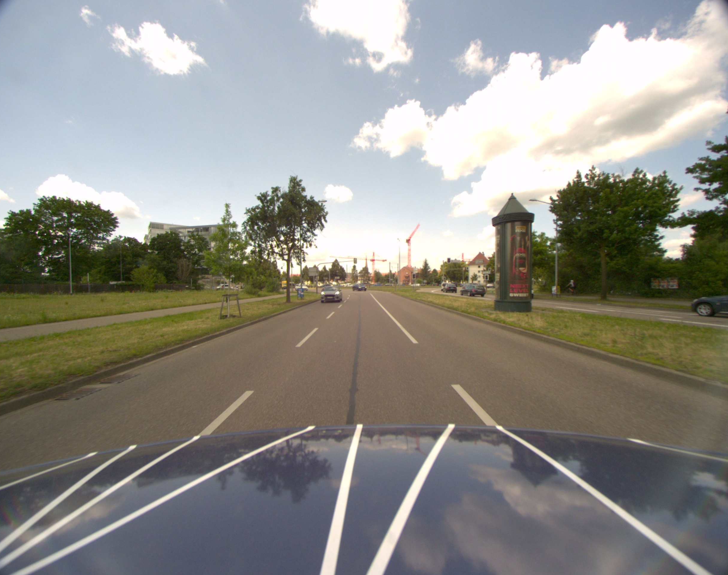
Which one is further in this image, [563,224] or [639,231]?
[563,224]

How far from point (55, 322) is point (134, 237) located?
81.5 meters

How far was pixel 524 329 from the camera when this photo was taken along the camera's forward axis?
787 centimetres

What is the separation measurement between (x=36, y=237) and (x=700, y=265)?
90.1 meters

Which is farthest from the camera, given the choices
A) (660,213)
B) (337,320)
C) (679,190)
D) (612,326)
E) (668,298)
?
(668,298)

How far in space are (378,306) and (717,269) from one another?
943 inches

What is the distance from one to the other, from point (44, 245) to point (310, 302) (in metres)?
61.4

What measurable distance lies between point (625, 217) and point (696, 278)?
7.57 meters

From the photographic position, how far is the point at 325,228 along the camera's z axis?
79.2ft

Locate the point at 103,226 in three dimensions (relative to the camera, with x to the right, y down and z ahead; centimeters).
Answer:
(-5471, -1279, 5609)

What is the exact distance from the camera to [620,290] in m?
26.4

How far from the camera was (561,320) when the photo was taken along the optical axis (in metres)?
9.62

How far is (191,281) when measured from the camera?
67.5 meters

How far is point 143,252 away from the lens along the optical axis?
7140cm

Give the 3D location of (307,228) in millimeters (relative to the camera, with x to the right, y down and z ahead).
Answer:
(-5057, -5205, 24069)

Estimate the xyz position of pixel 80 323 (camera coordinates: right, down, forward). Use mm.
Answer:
(-12410, 1566, 11676)

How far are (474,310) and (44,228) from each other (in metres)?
82.0

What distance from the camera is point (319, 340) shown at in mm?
8411

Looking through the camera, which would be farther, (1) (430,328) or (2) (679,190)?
(2) (679,190)

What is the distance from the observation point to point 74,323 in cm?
1150

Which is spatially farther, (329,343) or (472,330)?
(472,330)

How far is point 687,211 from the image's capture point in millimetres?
15449

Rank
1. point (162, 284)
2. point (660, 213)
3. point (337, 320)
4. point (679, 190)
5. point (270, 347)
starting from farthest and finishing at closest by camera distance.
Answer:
point (162, 284) > point (679, 190) > point (660, 213) > point (337, 320) > point (270, 347)
